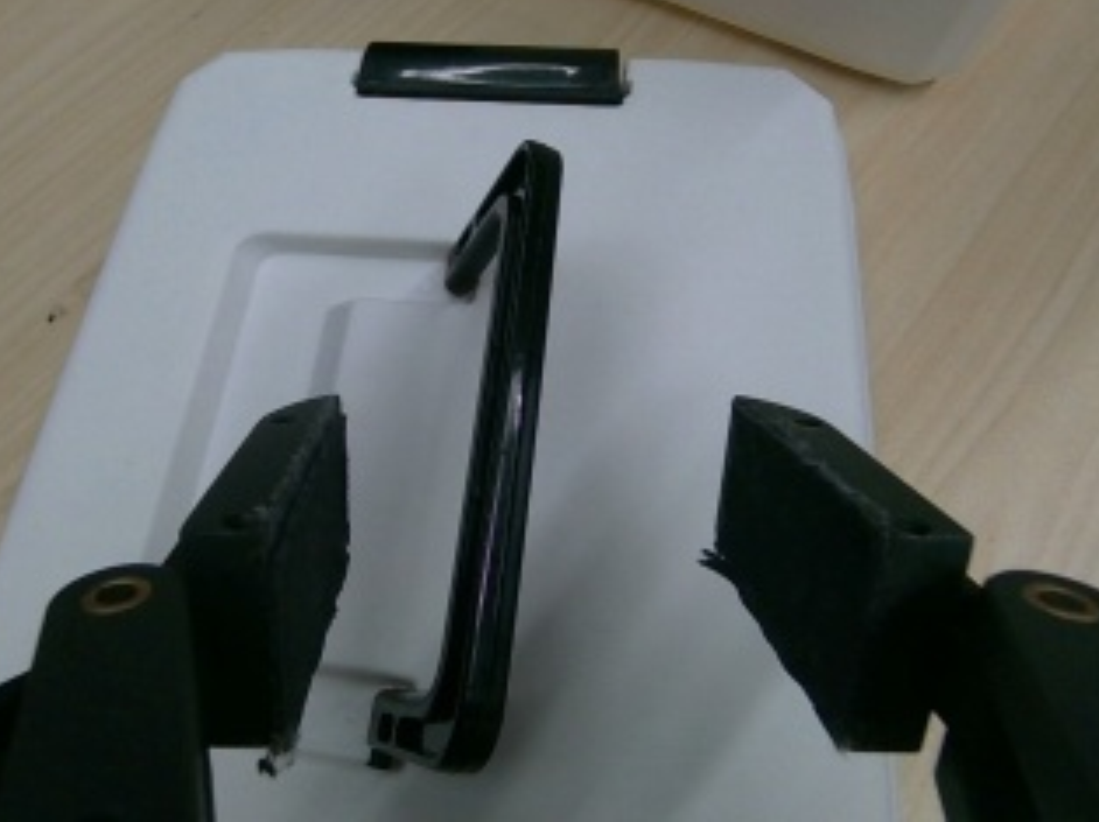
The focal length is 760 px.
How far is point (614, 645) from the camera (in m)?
0.14
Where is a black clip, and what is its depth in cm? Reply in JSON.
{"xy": [491, 71], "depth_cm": 19.0}
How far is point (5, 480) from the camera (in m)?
0.19
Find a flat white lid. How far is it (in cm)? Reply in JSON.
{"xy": [708, 246], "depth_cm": 17.1}
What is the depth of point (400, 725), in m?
0.12
